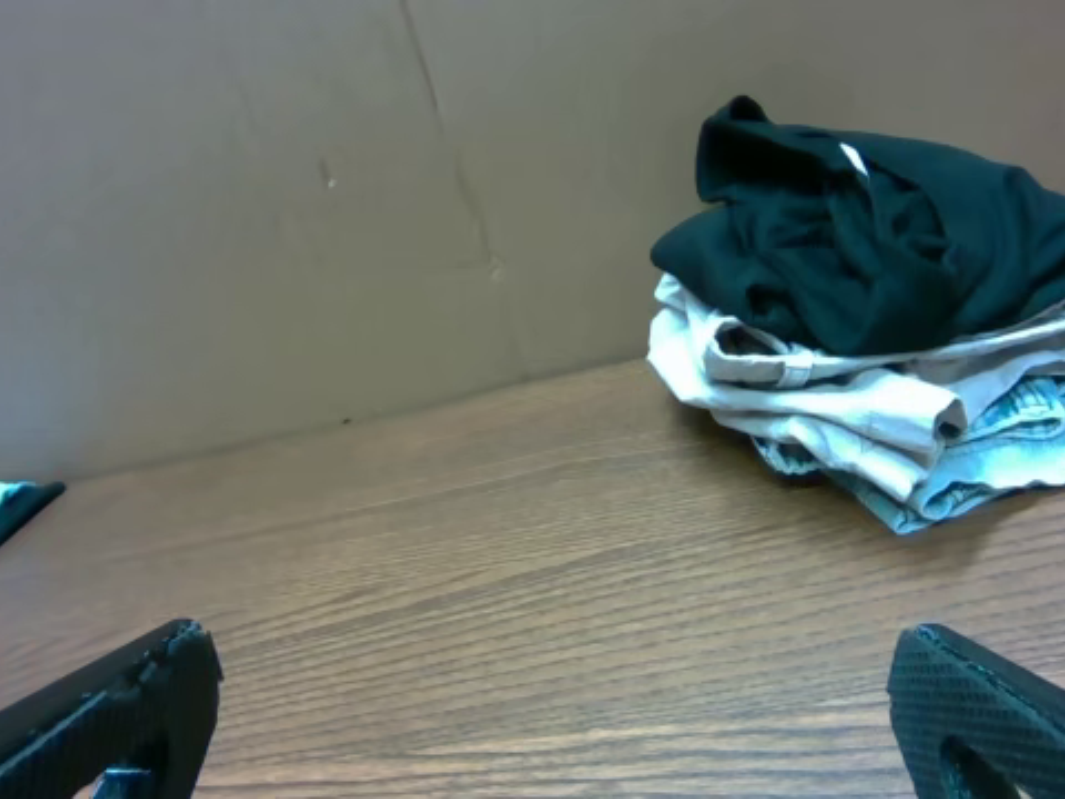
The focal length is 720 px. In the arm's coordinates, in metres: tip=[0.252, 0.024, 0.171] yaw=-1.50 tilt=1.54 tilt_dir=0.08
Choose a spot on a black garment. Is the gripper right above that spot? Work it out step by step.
Black garment: at (901, 258)
Spot straight below the gripper: below the image
Offset right in the image ≈ 0.151 m
Offset up in the image ≈ 0.263 m
Image right, in the arm's axes = (cos(yaw), sin(yaw)) = (cos(-1.50), sin(-1.50)) = (0.071, -0.997)
Image up, in the arm's axes = (-sin(yaw), cos(yaw)) = (0.997, 0.071)
Move = offset right × image right + offset up × image up = 0.151 × (0.071, -0.997) + 0.263 × (0.997, 0.071) = (0.273, -0.132) m
New position = tip + move = (0.252, 0.024) + (0.273, -0.132) = (0.525, -0.108) m
Length of the move = √(0.273² + (-0.132)²) = 0.303 m
Lined up (within 0.02 m)? 0.303 ≥ 0.02, so no
